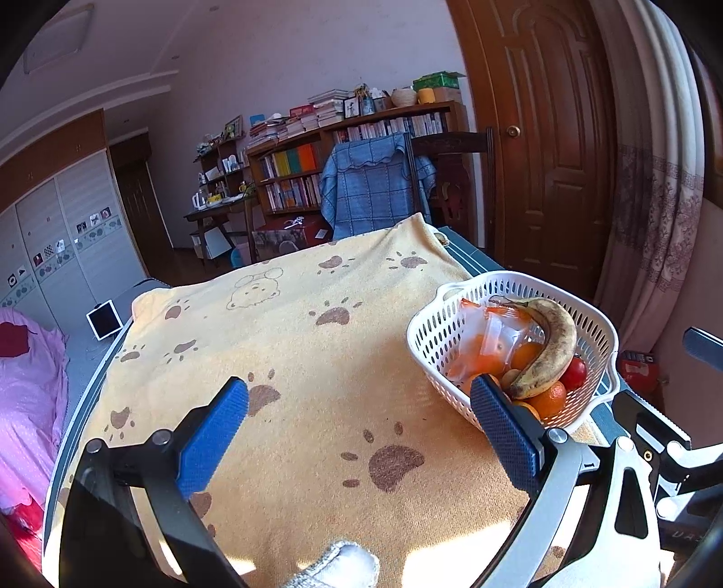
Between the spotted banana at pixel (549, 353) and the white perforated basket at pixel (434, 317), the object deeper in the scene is the white perforated basket.
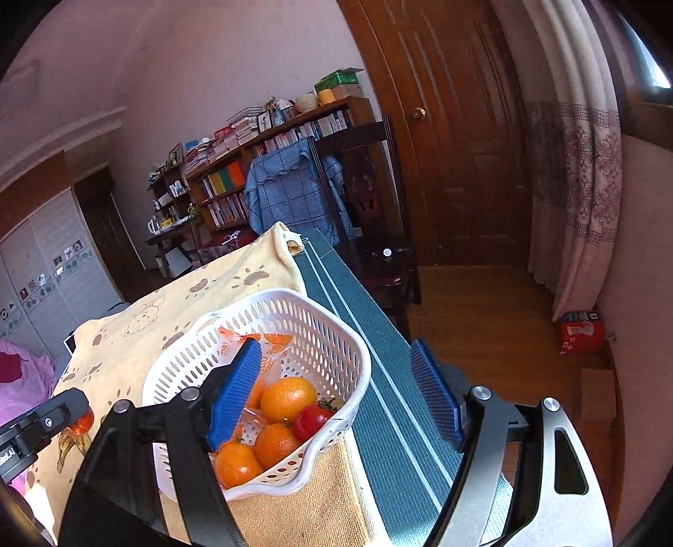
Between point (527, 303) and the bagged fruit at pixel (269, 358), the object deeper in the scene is point (527, 303).
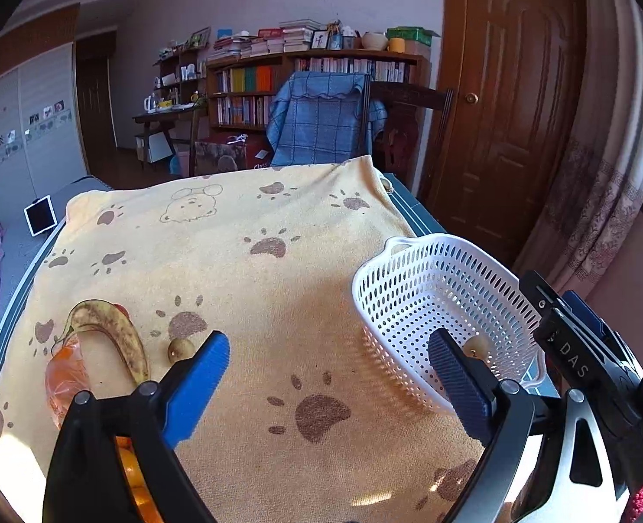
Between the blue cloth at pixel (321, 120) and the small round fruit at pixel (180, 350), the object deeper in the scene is the blue cloth.
